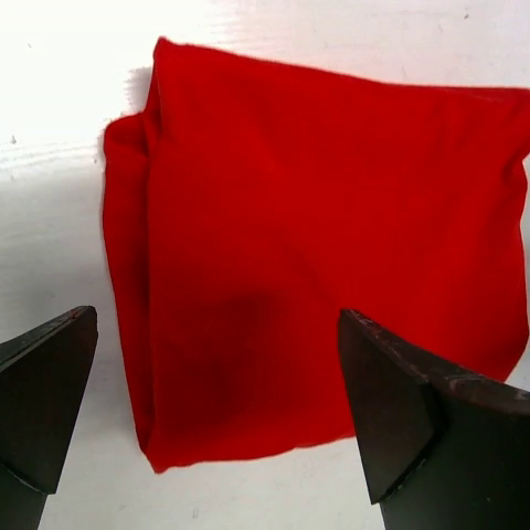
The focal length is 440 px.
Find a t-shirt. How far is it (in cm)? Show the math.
Pixel: (327, 243)
Edge pixels: (291, 449), (334, 73)
Size in pixels = √((334 − 291)² + (449 − 73)²) = 378 px
Real size ≈ 19.0 cm
Distance = focal length × real size / size in pixels = 440 × 19.0 / 378 = 22.1 cm
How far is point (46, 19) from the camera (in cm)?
18.2
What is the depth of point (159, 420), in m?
0.206
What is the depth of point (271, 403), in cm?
21.8
